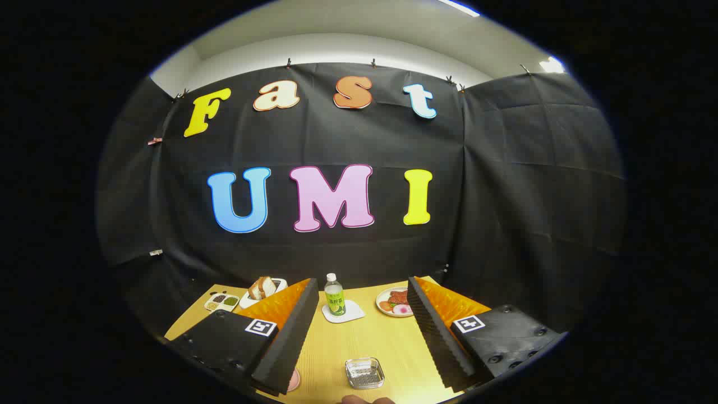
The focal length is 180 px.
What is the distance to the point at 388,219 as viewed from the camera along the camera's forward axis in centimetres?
85.7

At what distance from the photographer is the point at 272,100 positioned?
0.642 meters

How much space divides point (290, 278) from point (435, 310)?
86.2 cm

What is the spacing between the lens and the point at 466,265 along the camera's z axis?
2.988ft

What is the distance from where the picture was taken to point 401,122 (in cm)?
81.2

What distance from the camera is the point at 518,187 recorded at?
0.662 metres

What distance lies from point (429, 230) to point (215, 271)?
1.187m

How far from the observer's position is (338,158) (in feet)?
2.512

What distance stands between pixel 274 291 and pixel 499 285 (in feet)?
3.482

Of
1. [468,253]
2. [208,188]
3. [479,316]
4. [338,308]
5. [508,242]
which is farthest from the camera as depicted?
[468,253]

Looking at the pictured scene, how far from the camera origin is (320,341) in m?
0.417

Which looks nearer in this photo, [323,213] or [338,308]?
[338,308]

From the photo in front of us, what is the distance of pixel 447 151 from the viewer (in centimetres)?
89.3

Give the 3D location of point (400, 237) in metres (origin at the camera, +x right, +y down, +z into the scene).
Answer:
(0.179, 0.157, 0.885)

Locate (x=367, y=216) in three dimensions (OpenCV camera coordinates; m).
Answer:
(0.014, 0.034, 0.828)

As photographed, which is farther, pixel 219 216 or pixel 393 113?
pixel 393 113

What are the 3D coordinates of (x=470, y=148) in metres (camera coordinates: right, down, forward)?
(0.627, -0.409, 0.894)

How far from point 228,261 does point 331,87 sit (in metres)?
1.114

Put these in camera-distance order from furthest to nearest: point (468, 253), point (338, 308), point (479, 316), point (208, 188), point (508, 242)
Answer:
1. point (468, 253)
2. point (508, 242)
3. point (208, 188)
4. point (338, 308)
5. point (479, 316)

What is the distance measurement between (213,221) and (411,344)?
0.983 m

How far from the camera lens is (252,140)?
0.658 m

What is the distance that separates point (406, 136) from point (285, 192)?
2.110ft
